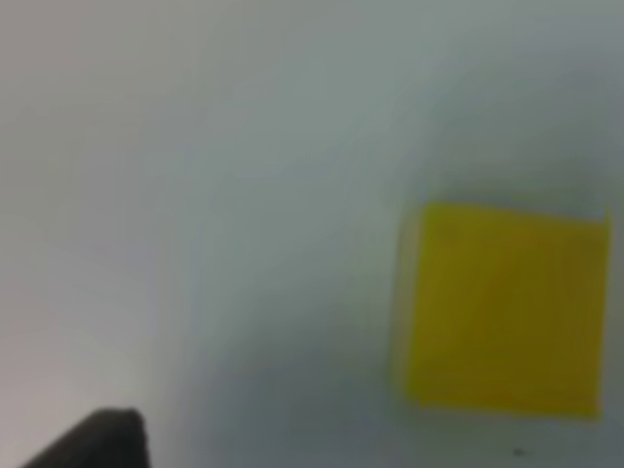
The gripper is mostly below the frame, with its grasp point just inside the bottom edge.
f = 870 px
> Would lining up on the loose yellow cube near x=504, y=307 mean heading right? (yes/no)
yes
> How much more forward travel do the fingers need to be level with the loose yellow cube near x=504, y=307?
Estimated 0.049 m.
